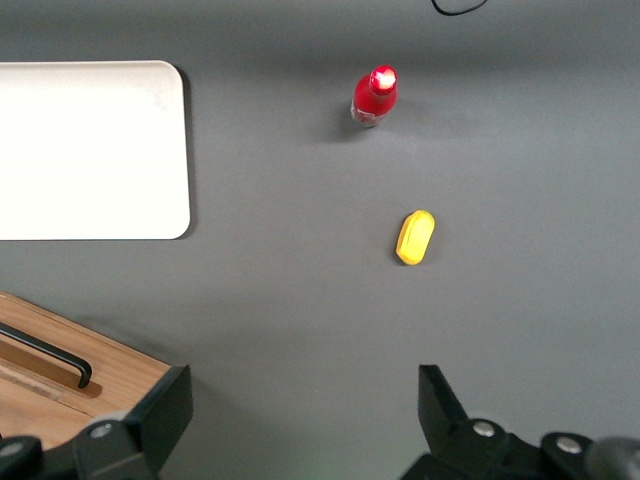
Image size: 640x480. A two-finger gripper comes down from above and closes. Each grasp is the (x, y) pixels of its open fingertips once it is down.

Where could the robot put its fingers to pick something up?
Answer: [[343, 88], [415, 98]]

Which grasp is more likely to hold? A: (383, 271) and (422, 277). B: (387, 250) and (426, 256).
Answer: B

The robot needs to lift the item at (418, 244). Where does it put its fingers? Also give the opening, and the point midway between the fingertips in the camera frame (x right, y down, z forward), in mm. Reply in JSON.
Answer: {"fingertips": [[387, 227], [436, 245]], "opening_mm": 80, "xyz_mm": [131, -6, 578]}

